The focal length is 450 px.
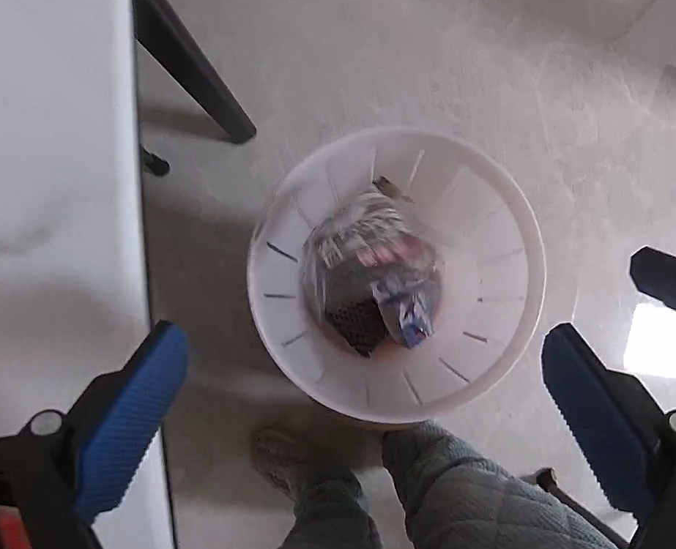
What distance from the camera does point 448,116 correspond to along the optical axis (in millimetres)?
920

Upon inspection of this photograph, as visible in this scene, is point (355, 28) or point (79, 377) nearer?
point (79, 377)

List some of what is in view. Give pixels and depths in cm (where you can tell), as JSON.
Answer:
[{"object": "white slotted bin", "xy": [488, 246], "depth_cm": 47.9}, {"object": "blurred clear wrapper", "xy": [364, 238]}]

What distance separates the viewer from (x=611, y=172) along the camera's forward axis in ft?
2.992

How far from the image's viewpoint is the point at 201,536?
2.927 ft

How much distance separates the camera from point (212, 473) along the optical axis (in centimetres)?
89.8

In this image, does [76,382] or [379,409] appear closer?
[76,382]

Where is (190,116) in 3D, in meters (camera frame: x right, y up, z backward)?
(-0.335, 0.342, -0.927)

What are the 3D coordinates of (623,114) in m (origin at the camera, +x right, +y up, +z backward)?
(0.719, 0.381, -0.917)

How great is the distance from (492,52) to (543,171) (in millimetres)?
311

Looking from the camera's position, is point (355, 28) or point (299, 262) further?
point (355, 28)

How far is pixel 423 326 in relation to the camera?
567mm

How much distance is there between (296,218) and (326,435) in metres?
0.604

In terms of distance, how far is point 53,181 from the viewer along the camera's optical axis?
0.484 ft

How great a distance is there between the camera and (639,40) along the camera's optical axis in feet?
3.040

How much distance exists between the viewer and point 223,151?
3.027 ft

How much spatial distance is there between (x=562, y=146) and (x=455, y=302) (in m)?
0.590

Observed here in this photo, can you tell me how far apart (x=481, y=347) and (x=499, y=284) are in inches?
2.97
